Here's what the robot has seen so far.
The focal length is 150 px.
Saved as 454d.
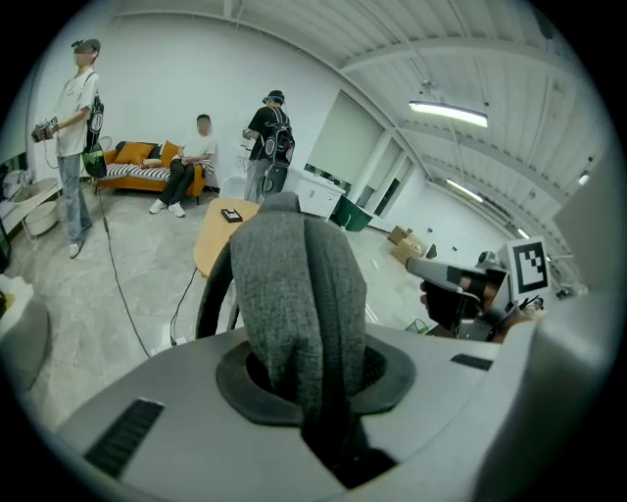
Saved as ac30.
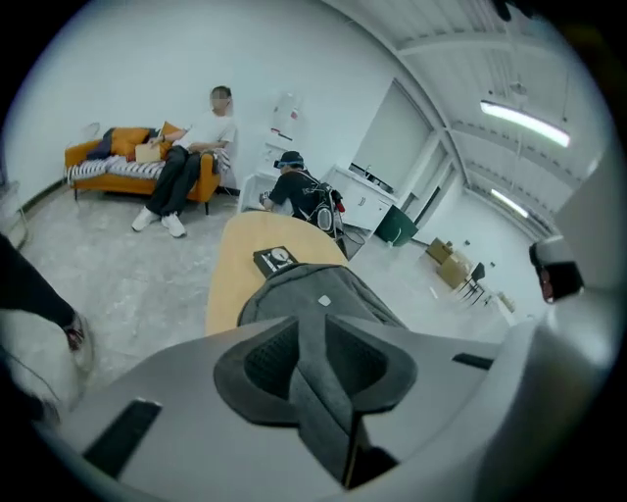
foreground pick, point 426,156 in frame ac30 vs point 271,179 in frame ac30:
Point 271,179 in frame ac30
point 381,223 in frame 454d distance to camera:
453 cm
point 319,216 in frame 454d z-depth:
288 cm
